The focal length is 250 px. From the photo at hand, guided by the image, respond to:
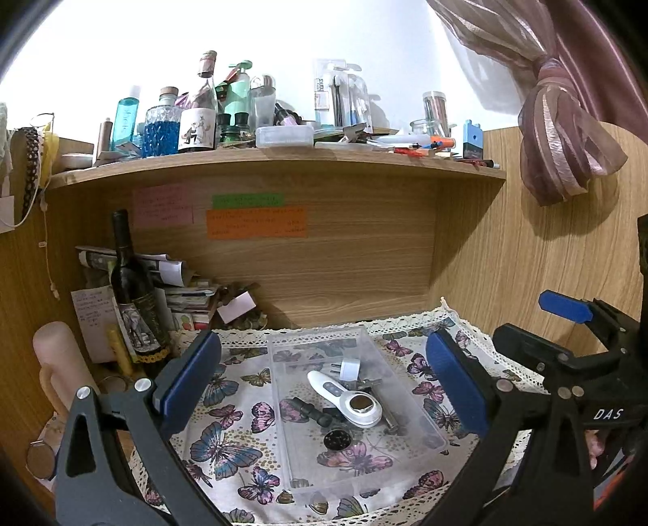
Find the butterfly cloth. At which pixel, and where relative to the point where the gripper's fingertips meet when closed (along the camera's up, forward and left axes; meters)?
(227, 445), offset (-0.195, 0.101, 0.120)

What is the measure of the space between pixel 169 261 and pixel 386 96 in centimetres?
57.9

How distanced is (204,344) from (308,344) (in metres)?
0.388

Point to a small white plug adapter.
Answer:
(350, 368)

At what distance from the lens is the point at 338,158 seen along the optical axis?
0.278 m

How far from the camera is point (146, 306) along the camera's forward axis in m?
0.302

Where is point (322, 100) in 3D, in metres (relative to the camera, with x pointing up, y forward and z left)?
(0.313, 0.407, 0.001)

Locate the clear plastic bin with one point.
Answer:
(421, 421)

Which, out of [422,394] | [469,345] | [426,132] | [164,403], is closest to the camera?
[164,403]

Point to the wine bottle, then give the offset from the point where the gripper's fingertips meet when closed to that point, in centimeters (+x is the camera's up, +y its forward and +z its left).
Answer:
[134,291], offset (-0.9, 15.7, 27.9)

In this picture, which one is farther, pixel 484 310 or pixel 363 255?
pixel 363 255

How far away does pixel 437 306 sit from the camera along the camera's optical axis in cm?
57.6

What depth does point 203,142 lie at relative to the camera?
0.866 feet

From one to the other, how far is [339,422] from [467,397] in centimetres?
27.9

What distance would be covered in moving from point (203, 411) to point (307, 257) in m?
0.363

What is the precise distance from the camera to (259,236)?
49.6 cm

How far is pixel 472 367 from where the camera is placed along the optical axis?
75mm

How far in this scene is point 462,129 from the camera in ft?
1.210

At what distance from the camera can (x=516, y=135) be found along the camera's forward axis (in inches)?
11.34

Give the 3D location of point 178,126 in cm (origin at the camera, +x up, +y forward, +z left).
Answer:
(18.4, 25.8, 19.7)

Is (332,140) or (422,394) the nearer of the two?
(332,140)
